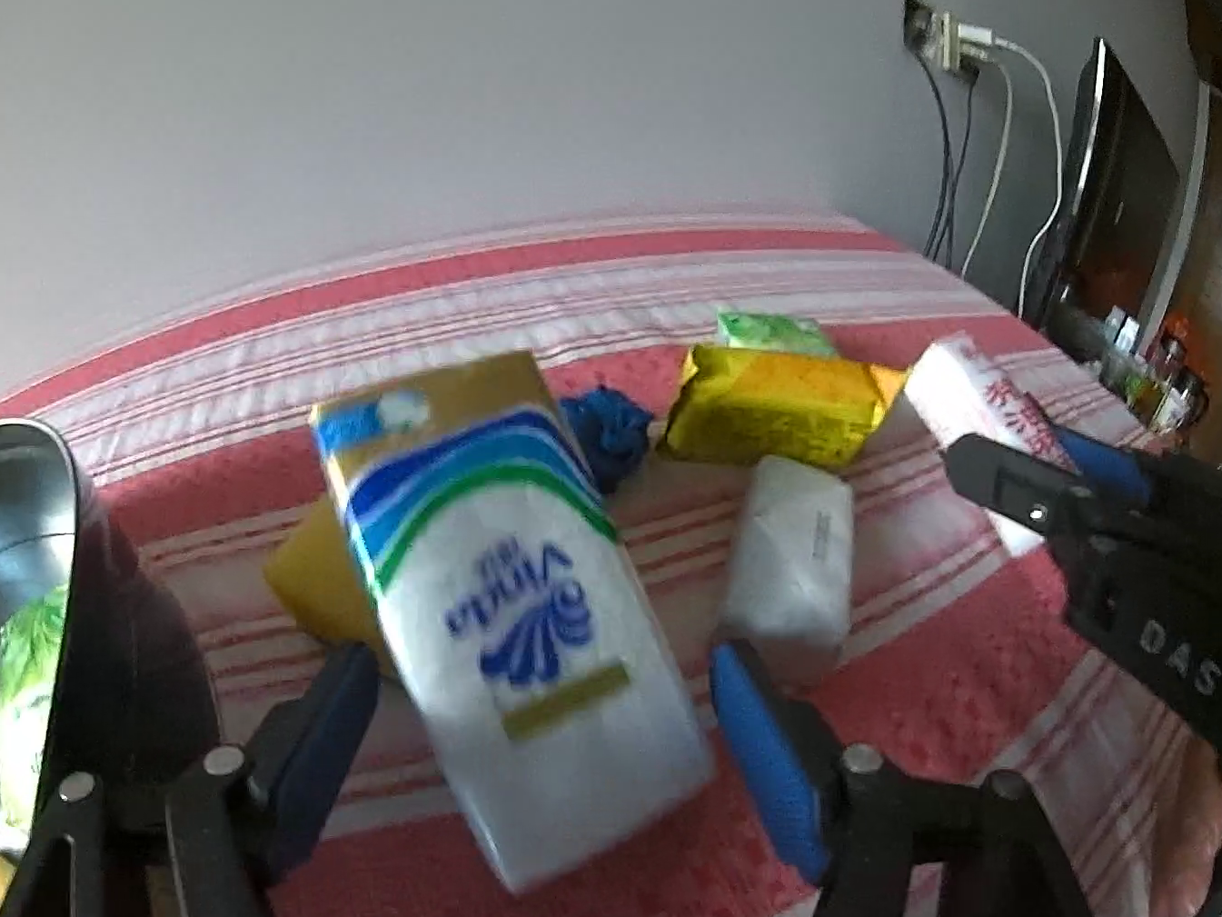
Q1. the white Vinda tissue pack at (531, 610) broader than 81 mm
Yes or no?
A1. No.

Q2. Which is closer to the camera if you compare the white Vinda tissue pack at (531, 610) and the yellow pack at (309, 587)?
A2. The white Vinda tissue pack.

